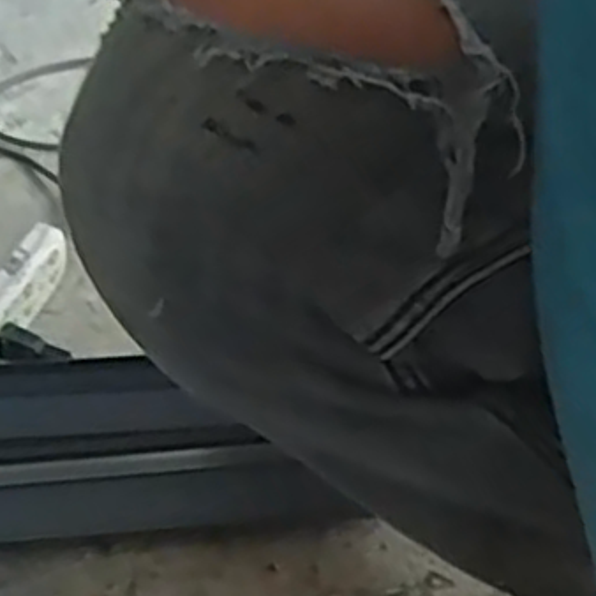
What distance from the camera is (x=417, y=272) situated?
311 mm

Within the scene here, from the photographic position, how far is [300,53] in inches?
11.70

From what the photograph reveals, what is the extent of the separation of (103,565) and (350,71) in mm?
448

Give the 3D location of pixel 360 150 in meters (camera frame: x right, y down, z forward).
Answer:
(0.016, -0.037, 0.300)

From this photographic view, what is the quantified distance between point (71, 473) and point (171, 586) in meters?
0.09

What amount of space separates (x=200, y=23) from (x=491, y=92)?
75mm

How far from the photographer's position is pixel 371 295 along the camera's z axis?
1.017 ft

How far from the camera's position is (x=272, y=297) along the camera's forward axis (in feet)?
1.03

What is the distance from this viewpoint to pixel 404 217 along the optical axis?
12.15 inches

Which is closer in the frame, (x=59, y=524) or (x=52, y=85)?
(x=59, y=524)

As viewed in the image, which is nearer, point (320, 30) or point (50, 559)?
point (320, 30)

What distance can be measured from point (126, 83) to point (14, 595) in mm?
428

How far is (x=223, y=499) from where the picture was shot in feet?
2.16

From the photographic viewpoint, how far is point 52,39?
3.884 feet

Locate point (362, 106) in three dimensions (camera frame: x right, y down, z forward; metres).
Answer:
(0.016, -0.048, 0.297)

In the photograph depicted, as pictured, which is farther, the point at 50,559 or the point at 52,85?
the point at 52,85

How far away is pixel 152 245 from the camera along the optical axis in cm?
30.9

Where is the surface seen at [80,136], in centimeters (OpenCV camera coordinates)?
(-5.9, -4.4, 31.6)

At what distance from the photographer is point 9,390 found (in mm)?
743

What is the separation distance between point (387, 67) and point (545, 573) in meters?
0.21

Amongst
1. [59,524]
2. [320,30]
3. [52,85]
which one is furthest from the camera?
[52,85]

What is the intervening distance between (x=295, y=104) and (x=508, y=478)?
6.07 inches

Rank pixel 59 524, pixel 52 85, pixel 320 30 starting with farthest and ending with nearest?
pixel 52 85 → pixel 59 524 → pixel 320 30
